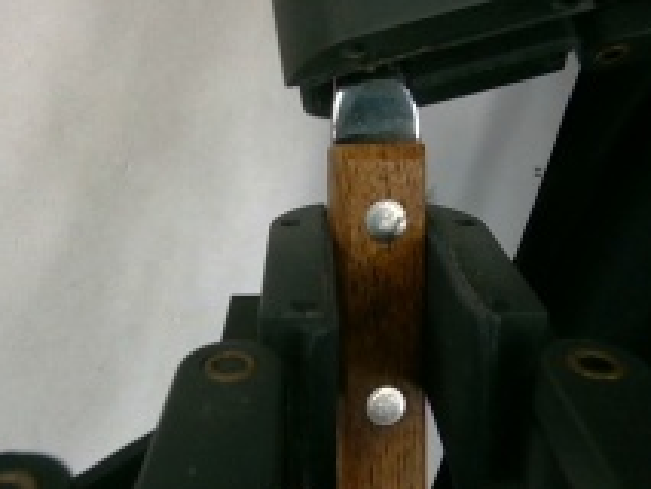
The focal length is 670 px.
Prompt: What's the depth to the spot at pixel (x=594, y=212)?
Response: ~19.6 cm

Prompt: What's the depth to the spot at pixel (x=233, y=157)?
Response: ~16.6 cm

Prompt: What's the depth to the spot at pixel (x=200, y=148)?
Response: ~16.4 cm

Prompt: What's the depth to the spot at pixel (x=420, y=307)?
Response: ~8.3 cm

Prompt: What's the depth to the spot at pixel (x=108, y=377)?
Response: ~15.9 cm

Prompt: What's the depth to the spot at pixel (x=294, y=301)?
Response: ~7.0 cm

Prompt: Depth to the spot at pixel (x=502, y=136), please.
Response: ~18.0 cm

